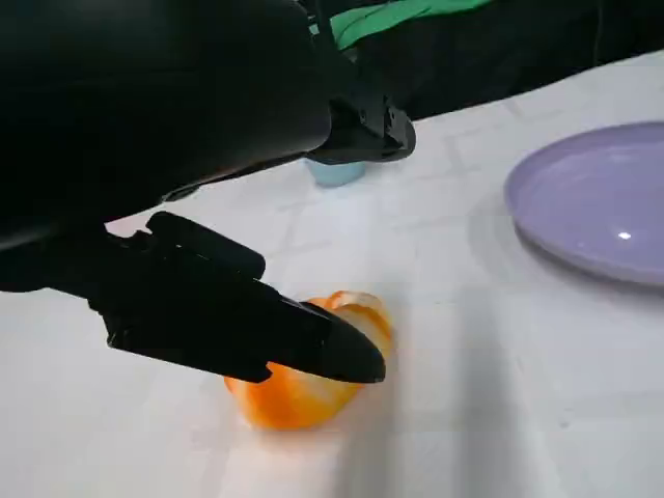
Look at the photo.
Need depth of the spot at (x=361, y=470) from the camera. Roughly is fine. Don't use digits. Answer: eight inches
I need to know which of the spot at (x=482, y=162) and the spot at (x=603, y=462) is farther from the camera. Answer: the spot at (x=482, y=162)
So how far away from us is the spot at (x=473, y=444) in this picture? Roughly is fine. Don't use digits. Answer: eight inches
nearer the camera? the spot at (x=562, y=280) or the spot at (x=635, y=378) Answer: the spot at (x=635, y=378)
